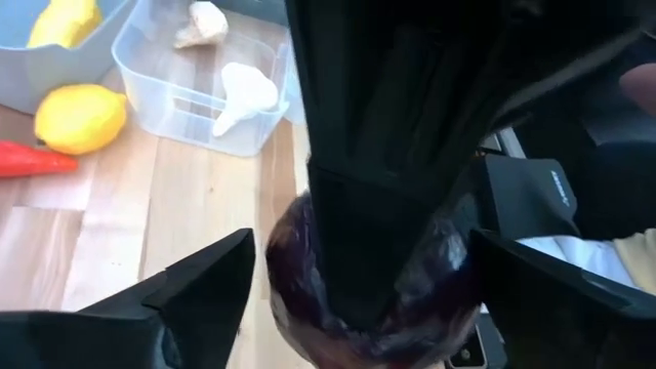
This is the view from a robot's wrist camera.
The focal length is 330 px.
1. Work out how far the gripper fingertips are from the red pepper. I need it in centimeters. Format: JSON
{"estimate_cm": 27.0}
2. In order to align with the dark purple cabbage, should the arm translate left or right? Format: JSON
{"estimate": "right"}
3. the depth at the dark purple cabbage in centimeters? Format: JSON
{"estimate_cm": 8.9}
